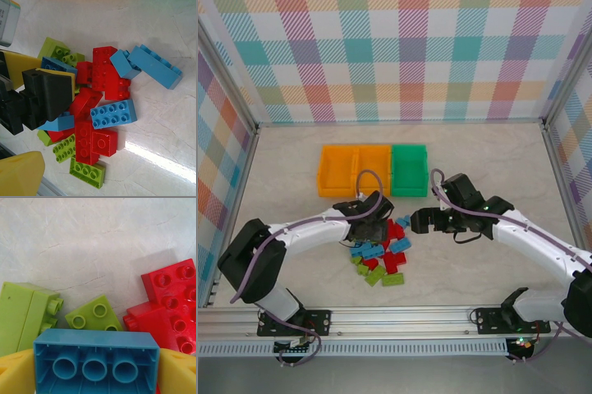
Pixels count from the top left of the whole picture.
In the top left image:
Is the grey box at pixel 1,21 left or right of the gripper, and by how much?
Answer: left by 11.2 centimetres
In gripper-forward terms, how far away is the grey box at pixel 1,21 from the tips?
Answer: 9.5 centimetres
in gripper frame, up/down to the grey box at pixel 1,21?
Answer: up by 7.0 centimetres
